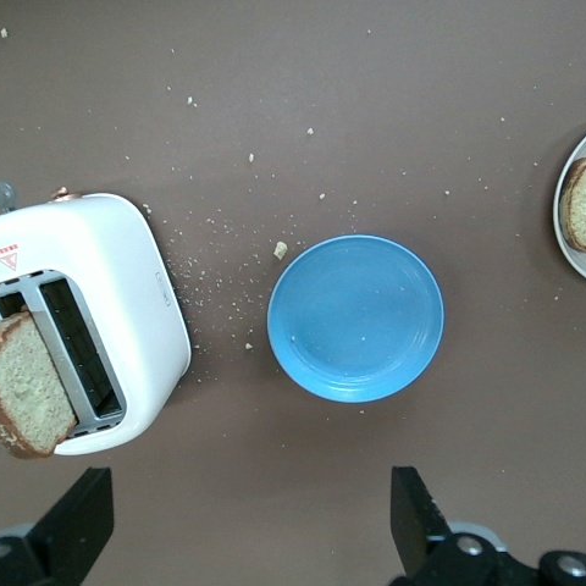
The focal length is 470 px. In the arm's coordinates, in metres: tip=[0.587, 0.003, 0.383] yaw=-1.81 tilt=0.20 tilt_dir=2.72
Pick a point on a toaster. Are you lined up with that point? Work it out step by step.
Toaster: pixel (75, 259)
Spot straight below the gripper: (286, 255)
Gap right in the picture ≈ -0.164 m
Gap up in the picture ≈ 0.031 m
Picture right, in the arm's axes = (cos(yaw), sin(yaw)) = (cos(-1.81), sin(-1.81)) = (-0.237, -0.972)
Picture up, in the arm's axes = (-sin(yaw), cos(yaw)) = (0.972, -0.237)
Move = gap right × picture right + gap up × picture up = -0.164 × (-0.237, -0.972) + 0.031 × (0.972, -0.237) = (0.069, 0.152) m
Target = tip + move = (0.587, 0.003) + (0.069, 0.152) = (0.656, 0.155) m
Distance to move = √(0.069² + 0.152²) = 0.167 m
Lined up (within 0.02 m)? 0.167 ≥ 0.02, so no
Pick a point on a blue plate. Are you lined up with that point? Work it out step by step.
Blue plate: pixel (357, 316)
Spot straight below the gripper: (286, 255)
Gap right in the picture ≈ 0.082 m
Gap up in the picture ≈ -0.073 m
Picture right, in the arm's axes = (cos(yaw), sin(yaw)) = (cos(-1.81), sin(-1.81)) = (-0.237, -0.972)
Picture up, in the arm's axes = (-sin(yaw), cos(yaw)) = (0.972, -0.237)
Move = gap right × picture right + gap up × picture up = 0.082 × (-0.237, -0.972) + (-0.073) × (0.972, -0.237) = (-0.090, -0.062) m
Target = tip + move = (0.587, 0.003) + (-0.090, -0.062) = (0.497, -0.059) m
Distance to move = √((-0.090)² + (-0.062)²) = 0.109 m
Lined up (within 0.02 m)? 0.109 ≥ 0.02, so no
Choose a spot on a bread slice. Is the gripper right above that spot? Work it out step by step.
Bread slice: pixel (23, 403)
Spot straight below the gripper: (286, 255)
Gap right in the picture ≈ -0.196 m
Gap up in the picture ≈ -0.069 m
Picture right, in the arm's axes = (cos(yaw), sin(yaw)) = (cos(-1.81), sin(-1.81)) = (-0.237, -0.972)
Picture up, in the arm's axes = (-sin(yaw), cos(yaw)) = (0.972, -0.237)
Move = gap right × picture right + gap up × picture up = -0.196 × (-0.237, -0.972) + (-0.069) × (0.972, -0.237) = (-0.021, 0.207) m
Target = tip + move = (0.587, 0.003) + (-0.021, 0.207) = (0.566, 0.210) m
Distance to move = √((-0.021)² + 0.207²) = 0.208 m
Lined up (within 0.02 m)? 0.208 ≥ 0.02, so no
